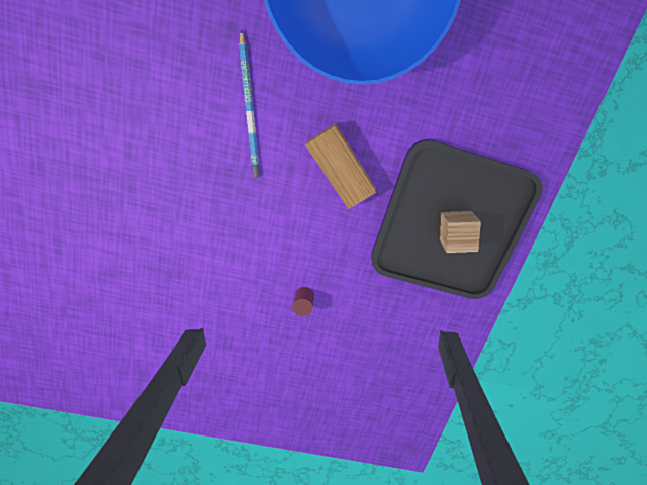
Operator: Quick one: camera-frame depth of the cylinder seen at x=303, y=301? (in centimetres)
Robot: Maybe 48.3 centimetres.
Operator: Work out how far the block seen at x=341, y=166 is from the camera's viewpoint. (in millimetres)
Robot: About 419 millimetres.
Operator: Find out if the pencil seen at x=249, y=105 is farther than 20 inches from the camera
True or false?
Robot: false
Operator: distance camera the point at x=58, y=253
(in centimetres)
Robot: 50.9 centimetres.
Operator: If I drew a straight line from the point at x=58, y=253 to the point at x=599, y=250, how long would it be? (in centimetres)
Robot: It's about 169.5 centimetres.
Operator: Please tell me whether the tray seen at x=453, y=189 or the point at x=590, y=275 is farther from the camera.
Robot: The point at x=590, y=275, by depth.
